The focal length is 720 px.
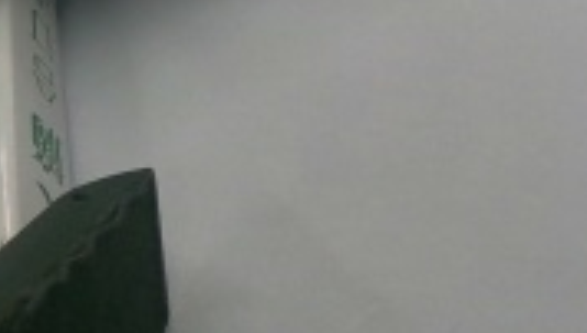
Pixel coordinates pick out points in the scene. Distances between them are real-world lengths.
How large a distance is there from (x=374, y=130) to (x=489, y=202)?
22mm

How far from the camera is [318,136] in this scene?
117 millimetres

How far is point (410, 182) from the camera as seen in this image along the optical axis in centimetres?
11.0

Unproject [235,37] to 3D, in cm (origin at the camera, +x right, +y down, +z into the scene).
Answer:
(-1.0, -2.3, 12.9)

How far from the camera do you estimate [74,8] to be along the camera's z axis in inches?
5.41

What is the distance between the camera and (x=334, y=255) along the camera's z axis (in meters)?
0.106

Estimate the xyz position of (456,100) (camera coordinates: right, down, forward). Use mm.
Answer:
(27, -11, 116)

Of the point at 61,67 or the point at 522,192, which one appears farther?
the point at 61,67

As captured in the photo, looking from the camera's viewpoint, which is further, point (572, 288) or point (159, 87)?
point (159, 87)

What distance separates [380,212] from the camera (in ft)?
0.356

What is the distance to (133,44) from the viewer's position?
0.430 ft

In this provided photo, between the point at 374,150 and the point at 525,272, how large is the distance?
30 mm

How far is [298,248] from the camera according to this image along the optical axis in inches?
4.24

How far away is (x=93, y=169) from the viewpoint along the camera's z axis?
0.120m

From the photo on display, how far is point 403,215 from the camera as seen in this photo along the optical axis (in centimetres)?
10.8

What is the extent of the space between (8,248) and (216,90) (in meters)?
0.056

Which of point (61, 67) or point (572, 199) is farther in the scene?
point (61, 67)

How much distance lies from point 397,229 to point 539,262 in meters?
0.021

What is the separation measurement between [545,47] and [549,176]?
2.5 cm

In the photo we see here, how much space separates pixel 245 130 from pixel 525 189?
0.046 metres

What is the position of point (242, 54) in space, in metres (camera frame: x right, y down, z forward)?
(-0.008, -0.019, 0.127)
